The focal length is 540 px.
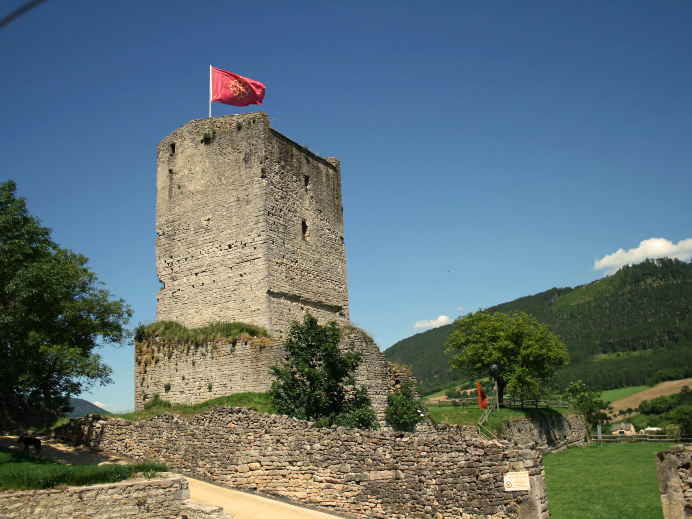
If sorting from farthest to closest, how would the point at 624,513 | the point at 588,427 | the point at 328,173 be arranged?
the point at 588,427
the point at 328,173
the point at 624,513

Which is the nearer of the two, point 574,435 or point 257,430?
point 257,430

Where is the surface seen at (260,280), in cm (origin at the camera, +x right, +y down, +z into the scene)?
(-314, 77, 1968)

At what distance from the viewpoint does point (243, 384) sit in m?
17.5

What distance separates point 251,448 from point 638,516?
10.2 metres

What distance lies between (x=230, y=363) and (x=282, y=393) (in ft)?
10.5

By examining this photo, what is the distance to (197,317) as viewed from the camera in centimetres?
2103

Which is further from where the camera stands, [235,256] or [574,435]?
[574,435]

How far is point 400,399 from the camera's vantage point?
1881 cm

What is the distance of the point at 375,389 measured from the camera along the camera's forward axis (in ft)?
60.4

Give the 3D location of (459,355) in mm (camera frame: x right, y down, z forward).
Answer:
(7638, 6430, 36306)

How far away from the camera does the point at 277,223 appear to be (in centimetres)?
2077

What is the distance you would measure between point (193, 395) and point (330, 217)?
963 cm

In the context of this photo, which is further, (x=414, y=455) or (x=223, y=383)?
(x=223, y=383)

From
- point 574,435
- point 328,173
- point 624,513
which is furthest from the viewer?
point 574,435

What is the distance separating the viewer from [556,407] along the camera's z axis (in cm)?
4210

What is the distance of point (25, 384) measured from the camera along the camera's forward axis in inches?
978

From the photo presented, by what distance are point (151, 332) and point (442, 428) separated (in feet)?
38.9

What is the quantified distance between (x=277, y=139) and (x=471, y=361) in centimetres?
2060

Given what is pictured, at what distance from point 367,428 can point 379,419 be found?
2.49 metres

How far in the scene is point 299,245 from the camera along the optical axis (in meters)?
21.7

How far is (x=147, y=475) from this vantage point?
38.6 ft

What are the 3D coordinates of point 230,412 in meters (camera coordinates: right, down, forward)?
(-3.22, 4.26, 14.91)
